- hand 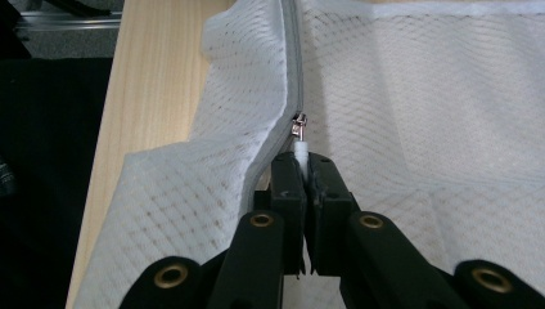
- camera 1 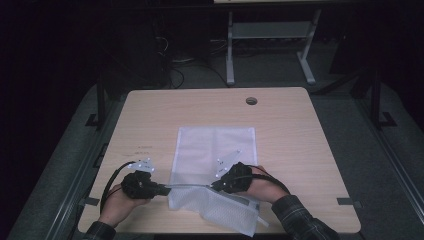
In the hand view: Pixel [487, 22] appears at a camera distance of 0.201m.
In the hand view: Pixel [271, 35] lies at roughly 0.149m from the camera.
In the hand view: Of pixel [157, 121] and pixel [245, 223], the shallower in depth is pixel [245, 223].
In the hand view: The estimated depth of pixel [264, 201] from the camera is 0.085m.
